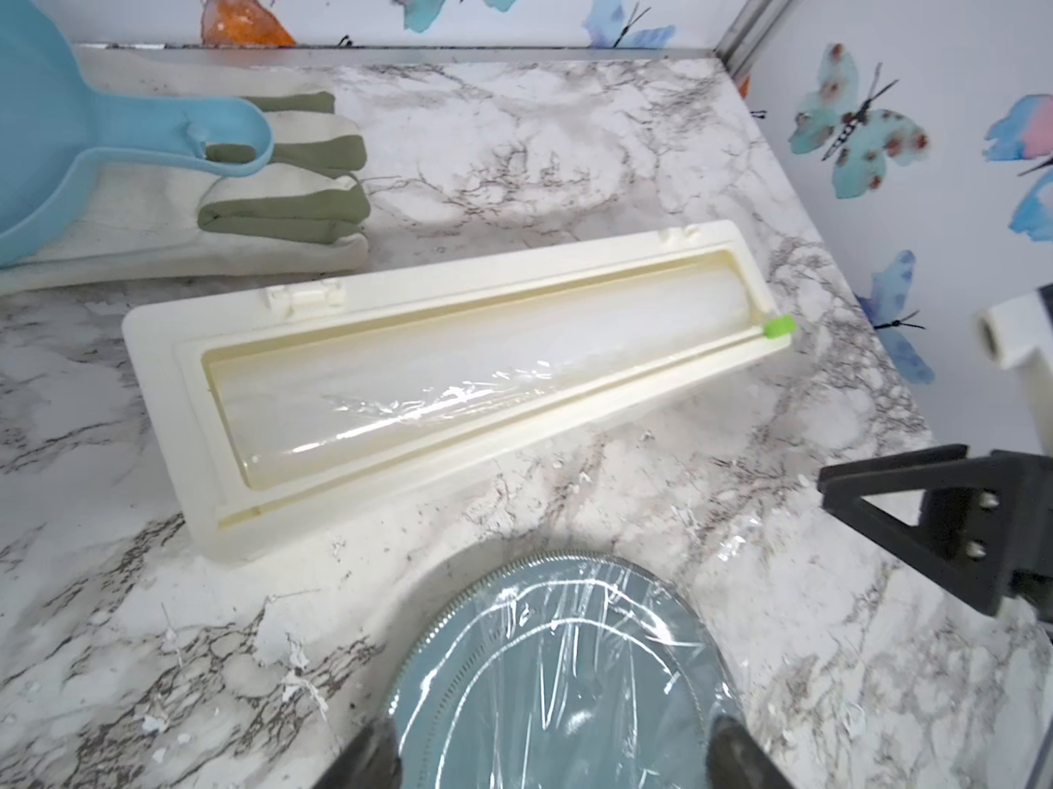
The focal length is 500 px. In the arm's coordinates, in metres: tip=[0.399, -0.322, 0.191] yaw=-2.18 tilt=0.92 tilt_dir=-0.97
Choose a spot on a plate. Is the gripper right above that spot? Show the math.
Plate: pixel (442, 694)
Spot straight below the gripper: (391, 691)
Error right in the picture ≈ 0.026 m
Error up in the picture ≈ -0.002 m
Picture right, in the arm's axes = (cos(yaw), sin(yaw)) = (cos(-2.18), sin(-2.18)) = (-0.572, -0.820)
Picture up, in the arm's axes = (-sin(yaw), cos(yaw)) = (0.820, -0.572)
Move = error right × picture right + error up × picture up = 0.026 × (-0.572, -0.820) + (-0.002) × (0.820, -0.572) = (-0.017, -0.020) m
Goal = tip + move = (0.399, -0.322) + (-0.017, -0.020) = (0.382, -0.342) m
Distance to move = √((-0.017)² + (-0.020)²) = 0.026 m
Lined up (within 0.02 m)? 0.026 ≥ 0.02, so no
